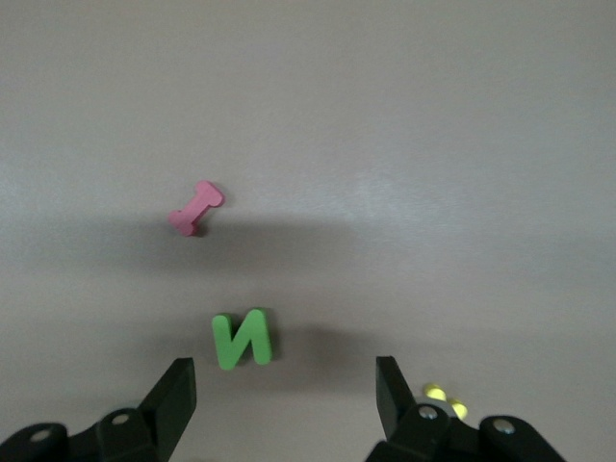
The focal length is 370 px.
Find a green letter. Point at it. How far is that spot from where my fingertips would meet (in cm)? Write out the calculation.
Where the fingertips would meet: at (285, 368), depth ≈ 16.4 cm
Green letter: at (253, 331), depth ≈ 21.2 cm
Forward = object depth - fingertip depth = 21.2 - 16.4 = 4.8 cm
Right of the fingertips ≈ -2.1 cm
Down from the fingertips ≈ -0.3 cm
Total distance = √(forward² + right² + down²) = √(4.8² + (-2.1)² + (-0.3)²) = 5.2 cm
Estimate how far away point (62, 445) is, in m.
0.100
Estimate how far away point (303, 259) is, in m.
0.215
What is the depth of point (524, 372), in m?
0.216
